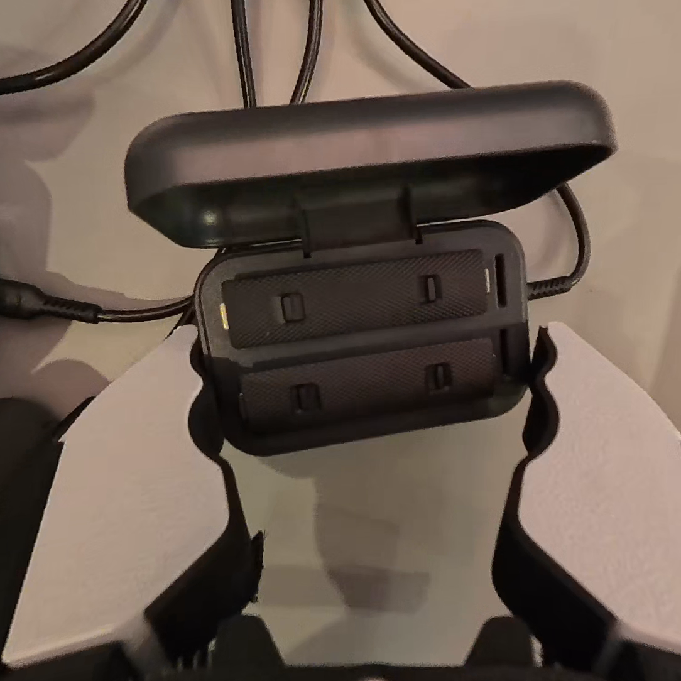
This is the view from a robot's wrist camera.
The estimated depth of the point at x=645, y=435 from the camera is 8.5 centimetres.
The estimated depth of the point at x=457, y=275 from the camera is 10.7 centimetres.
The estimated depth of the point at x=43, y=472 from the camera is 8.4 centimetres.
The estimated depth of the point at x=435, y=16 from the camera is 15.1 centimetres.
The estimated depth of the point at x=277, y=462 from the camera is 17.4 centimetres.
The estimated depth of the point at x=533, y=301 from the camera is 16.9 centimetres.
